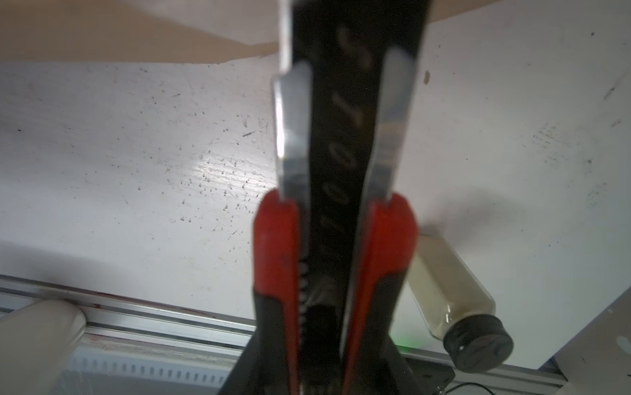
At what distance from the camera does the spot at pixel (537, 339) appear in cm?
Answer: 34.2 cm
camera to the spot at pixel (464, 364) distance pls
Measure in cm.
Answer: 16.8 cm
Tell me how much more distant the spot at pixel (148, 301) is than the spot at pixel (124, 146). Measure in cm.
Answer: 7.7 cm
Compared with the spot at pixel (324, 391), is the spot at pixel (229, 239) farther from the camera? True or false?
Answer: true
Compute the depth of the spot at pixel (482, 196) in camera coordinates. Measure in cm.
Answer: 23.4 cm
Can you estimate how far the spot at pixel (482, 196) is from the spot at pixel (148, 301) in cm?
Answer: 37.0 cm
